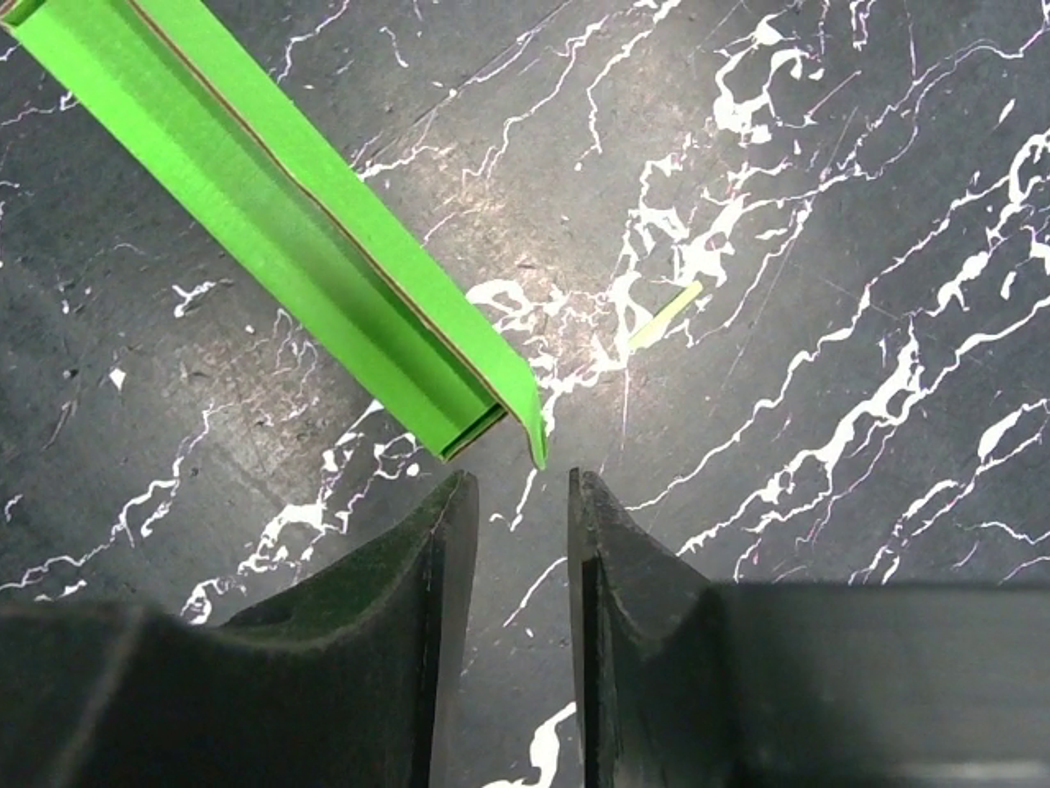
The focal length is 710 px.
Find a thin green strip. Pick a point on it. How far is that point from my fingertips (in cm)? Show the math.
Where the fingertips would meet: at (518, 485), depth ≈ 14.9 cm
Thin green strip: at (146, 58), depth ≈ 14.0 cm
Ahead = object depth − fingertip depth = 14.0 − 14.9 = -0.9 cm
Right of the fingertips ≈ -7.4 cm
Down from the fingertips ≈ -8.6 cm
Distance = √(ahead² + right² + down²) = √((-0.9)² + (-7.4)² + (-8.6)²) = 11.4 cm
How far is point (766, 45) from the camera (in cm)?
25.2
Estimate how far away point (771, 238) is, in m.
0.27
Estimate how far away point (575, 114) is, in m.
0.24
